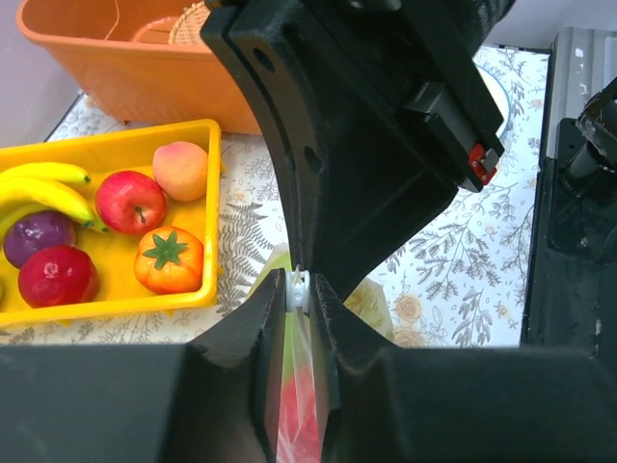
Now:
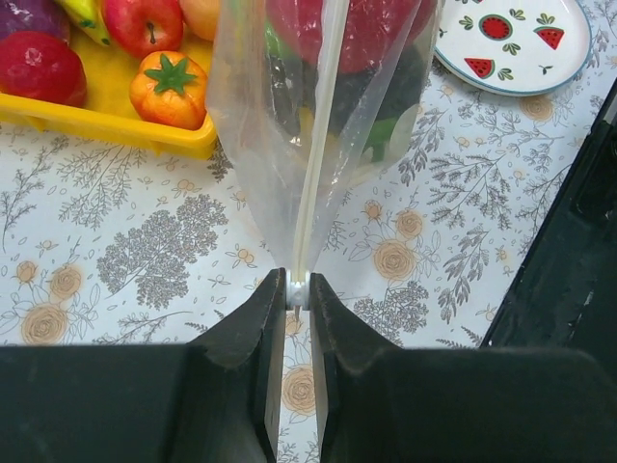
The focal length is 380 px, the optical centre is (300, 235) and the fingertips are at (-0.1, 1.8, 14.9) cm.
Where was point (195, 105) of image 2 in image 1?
[191, 267]
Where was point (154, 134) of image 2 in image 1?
[164, 304]
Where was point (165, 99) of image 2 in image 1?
[165, 271]
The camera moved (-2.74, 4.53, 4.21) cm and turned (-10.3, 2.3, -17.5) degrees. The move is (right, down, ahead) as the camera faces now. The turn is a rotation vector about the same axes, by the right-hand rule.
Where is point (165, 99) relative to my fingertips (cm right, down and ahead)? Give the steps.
Same point in image 1: (165, 271)
Lens distortion: small
Corrected for the turn = (165, 271) rotated by (10.3, -2.3, 17.5) degrees = (152, 158)
Shift in y = 158 - 99 = 59 px
Pixels from centre = 158 - 235 = -77 px
Depth = (focal length × move down - pixels from centre × move ahead) / shift = (380 × 4.53 - (-77) × 4.21) / 59 = (1721.4 - (-324.17)) / 59 = 2045.57 / 59 = 34.7 cm
Right of the camera ≈ -12.5 cm
Down from the camera ≈ -12.4 cm
Offset = (right, down, depth) - fingertips = (-12.5, -12.4, 34.7) - (-0.1, 1.8, 14.9) = (-12.4, -14.2, 19.8) cm
Is that point where the fingertips would close? no
